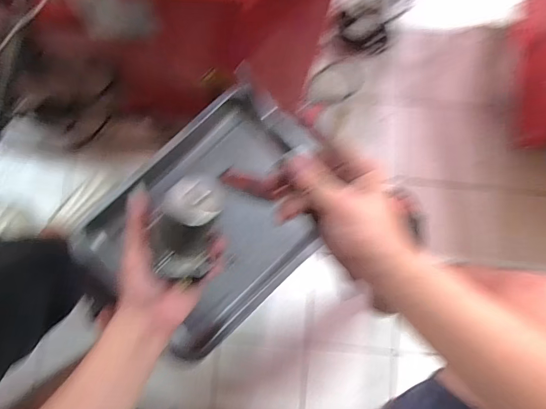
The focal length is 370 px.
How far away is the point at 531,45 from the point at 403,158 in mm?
348

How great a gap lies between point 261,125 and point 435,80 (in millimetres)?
568

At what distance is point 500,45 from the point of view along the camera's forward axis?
0.95 m

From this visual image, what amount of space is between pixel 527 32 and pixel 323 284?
710 millimetres

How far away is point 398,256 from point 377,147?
672 mm

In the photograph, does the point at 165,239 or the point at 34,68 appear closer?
the point at 165,239

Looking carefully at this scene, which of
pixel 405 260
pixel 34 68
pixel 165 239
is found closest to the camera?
pixel 405 260

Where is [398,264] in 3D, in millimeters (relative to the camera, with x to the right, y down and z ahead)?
(99, 48, 307)

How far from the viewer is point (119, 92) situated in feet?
2.89

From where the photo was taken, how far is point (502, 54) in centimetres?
93.9

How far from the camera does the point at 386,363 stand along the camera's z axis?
0.86 meters

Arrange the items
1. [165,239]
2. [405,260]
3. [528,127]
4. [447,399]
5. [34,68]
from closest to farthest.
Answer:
[405,260] < [165,239] < [447,399] < [34,68] < [528,127]

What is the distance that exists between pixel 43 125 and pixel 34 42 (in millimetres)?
180

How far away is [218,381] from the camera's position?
815 mm

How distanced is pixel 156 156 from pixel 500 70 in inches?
32.97

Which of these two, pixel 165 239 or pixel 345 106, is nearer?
pixel 165 239

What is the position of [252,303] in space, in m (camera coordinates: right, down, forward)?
(-0.033, 0.153, 0.579)

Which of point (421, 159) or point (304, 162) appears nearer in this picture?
point (304, 162)

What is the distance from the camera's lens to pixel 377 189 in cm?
31.2

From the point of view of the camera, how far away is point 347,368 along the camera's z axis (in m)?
0.86

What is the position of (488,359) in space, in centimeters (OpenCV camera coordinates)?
(16.7, 12.0, 30.6)

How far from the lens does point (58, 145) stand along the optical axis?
85.4cm

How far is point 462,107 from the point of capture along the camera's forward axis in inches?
36.40
